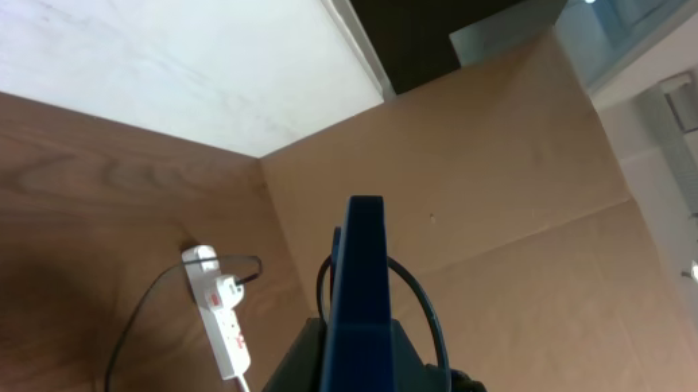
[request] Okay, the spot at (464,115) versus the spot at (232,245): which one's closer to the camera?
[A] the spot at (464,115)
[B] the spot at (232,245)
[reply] [B] the spot at (232,245)
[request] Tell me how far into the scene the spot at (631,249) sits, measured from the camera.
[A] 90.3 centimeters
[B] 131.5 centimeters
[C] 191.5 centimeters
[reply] [A] 90.3 centimeters
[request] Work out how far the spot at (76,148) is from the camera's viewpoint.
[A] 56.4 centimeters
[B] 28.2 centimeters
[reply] [A] 56.4 centimeters
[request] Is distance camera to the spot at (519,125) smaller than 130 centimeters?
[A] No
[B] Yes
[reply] [B] Yes
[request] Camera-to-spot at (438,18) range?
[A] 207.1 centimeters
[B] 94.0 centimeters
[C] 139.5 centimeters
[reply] [B] 94.0 centimeters
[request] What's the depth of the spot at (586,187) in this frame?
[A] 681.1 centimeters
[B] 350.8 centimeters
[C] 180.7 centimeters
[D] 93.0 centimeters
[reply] [D] 93.0 centimeters
